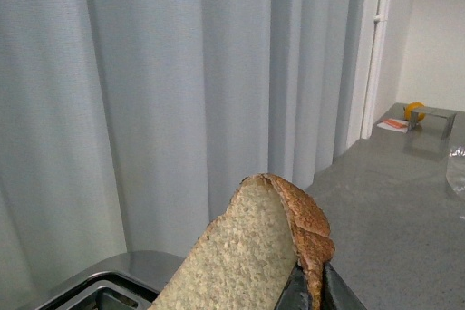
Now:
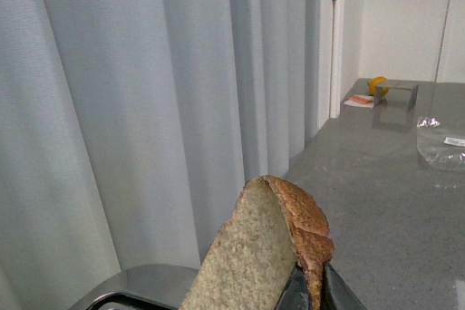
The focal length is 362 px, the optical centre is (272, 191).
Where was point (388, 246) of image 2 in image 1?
[400, 271]
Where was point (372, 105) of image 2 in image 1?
[405, 130]
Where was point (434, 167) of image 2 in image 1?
[461, 197]
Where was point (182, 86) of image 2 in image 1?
[211, 88]
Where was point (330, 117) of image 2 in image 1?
[361, 137]
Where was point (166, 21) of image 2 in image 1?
[200, 23]
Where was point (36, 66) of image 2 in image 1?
[70, 52]
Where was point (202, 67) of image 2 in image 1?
[233, 72]
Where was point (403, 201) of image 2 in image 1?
[423, 228]
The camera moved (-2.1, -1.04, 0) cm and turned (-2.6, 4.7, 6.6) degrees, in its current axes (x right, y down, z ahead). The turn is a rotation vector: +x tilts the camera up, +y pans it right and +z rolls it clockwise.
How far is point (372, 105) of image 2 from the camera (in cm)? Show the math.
Same point in image 1: (405, 130)
Lens distortion: small
Corrected for the turn = (405, 130) rotated by (2.6, -4.7, -6.6) degrees = (365, 102)
Disparity in x = 365 − 372 = -7 px, too small to triangulate
Estimated depth ≈ 117.9 cm
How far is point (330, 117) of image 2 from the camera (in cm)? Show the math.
Same point in image 1: (361, 137)
Lens distortion: small
Corrected for the turn = (361, 137) rotated by (2.6, -4.7, -6.6) degrees = (323, 113)
Disparity in x = 323 − 330 = -7 px, too small to triangulate
Estimated depth ≈ 108.9 cm
